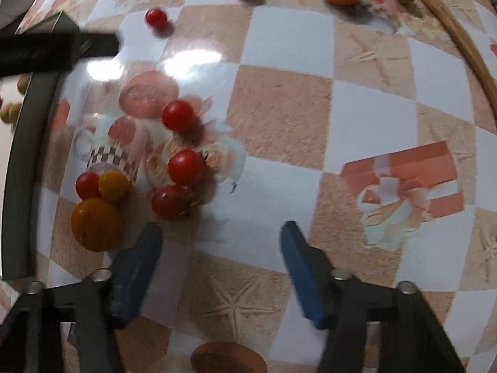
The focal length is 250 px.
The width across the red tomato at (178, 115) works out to 0.8 inches.
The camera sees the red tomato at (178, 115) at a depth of 5.7 inches.
